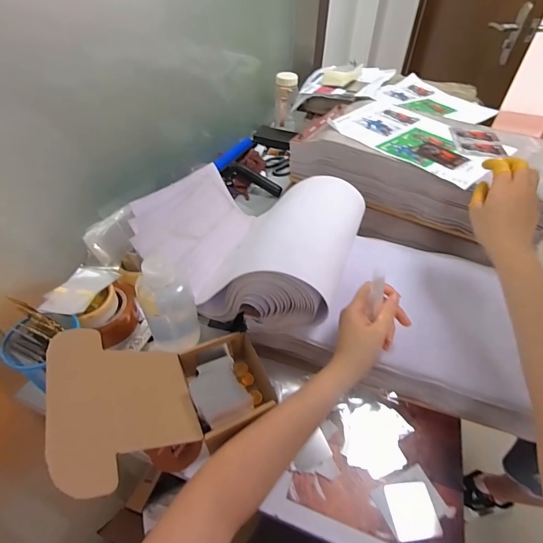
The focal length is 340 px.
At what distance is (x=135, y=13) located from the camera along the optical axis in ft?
3.398

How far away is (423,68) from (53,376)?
2444 mm

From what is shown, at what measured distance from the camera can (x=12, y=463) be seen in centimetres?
58.5

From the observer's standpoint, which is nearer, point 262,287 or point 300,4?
point 262,287

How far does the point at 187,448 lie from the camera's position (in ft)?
1.457

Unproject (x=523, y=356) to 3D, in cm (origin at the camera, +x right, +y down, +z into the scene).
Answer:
(27.8, 9.4, 37.6)

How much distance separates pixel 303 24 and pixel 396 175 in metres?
0.876

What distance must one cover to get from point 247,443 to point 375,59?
2.346 metres

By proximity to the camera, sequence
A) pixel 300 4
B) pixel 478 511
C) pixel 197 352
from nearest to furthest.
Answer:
pixel 197 352, pixel 478 511, pixel 300 4

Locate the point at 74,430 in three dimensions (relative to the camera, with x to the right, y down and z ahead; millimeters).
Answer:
(-184, 149, 319)

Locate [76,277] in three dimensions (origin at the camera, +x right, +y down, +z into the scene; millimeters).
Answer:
(-311, 9, 544)

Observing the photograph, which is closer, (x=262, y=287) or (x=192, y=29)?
(x=262, y=287)

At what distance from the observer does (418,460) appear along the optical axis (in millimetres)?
437

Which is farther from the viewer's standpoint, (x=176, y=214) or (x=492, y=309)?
(x=176, y=214)

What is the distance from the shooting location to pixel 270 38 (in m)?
1.225

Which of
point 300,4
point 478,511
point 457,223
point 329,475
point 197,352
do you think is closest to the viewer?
point 329,475

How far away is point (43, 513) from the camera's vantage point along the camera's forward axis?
650 millimetres

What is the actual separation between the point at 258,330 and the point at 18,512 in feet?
1.854

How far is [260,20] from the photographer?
1189 millimetres

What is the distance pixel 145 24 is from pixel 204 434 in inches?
47.95

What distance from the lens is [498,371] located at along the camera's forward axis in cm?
45.8

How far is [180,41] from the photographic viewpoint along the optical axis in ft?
3.818

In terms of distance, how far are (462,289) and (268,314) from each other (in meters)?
0.325
